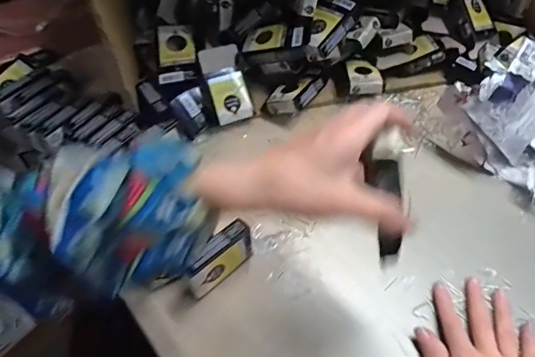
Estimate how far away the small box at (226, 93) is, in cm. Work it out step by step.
Endpoints: (220, 70), (237, 122)
Real span ≈ 7.2 cm
Apparent span = √((237 - 220)² + (122 - 70)²) = 55 px
Focal length ≈ 430 px
Depth = focal length × real span / apparent span = 430 × 7.2 / 55 = 56.3 cm
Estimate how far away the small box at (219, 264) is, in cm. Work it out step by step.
Endpoints: (186, 284), (250, 230)
Real span ≈ 8.3 cm
Apparent span = √((250 - 186)² + (284 - 230)²) = 84 px
Depth = focal length × real span / apparent span = 430 × 8.3 / 84 = 42.5 cm
